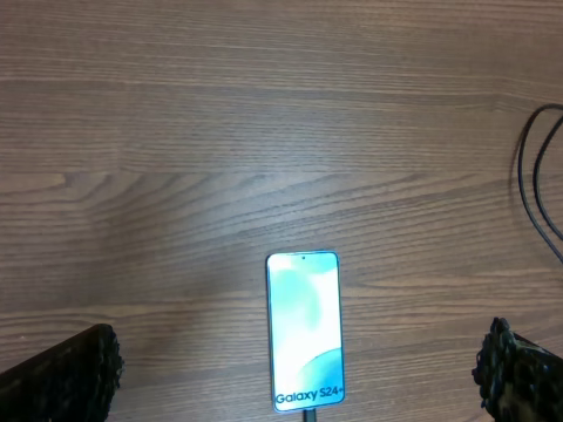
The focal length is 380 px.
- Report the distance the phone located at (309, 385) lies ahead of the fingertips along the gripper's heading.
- That'd be 199 mm.
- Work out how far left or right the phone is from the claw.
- Looks like 3 mm right.
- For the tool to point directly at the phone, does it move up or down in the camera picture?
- Down from the camera's view.
